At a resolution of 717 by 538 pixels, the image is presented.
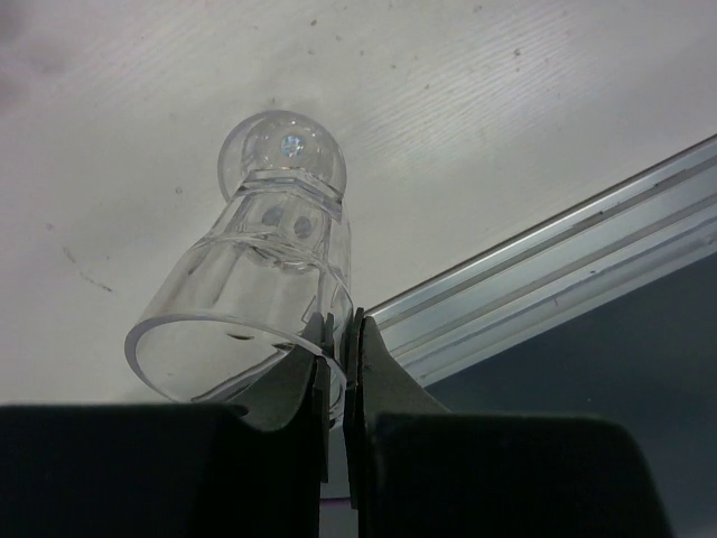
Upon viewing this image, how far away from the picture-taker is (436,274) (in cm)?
33.2

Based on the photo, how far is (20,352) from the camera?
33.8 cm

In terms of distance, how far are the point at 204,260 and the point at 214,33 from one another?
19.0 cm

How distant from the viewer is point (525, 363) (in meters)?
0.374

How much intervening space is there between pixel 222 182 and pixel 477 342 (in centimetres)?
23.2

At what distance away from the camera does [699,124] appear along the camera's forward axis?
293 mm

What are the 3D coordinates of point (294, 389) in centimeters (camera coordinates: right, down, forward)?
(-1.4, 2.3, 8.6)

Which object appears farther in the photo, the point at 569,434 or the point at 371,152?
the point at 371,152

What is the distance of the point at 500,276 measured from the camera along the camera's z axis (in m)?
0.332

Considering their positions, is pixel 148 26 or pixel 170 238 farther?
pixel 170 238

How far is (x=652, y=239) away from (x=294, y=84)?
0.282m

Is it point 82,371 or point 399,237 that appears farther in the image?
point 82,371

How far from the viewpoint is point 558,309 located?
35.0cm

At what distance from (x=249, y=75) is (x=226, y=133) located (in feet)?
0.125

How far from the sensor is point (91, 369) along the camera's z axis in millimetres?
350

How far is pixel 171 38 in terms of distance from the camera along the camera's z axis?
24.7 centimetres

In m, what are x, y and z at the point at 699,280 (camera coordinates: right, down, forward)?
(0.269, 0.007, 0.347)

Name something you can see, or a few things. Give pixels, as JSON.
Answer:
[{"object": "clear glass", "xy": [269, 280]}]
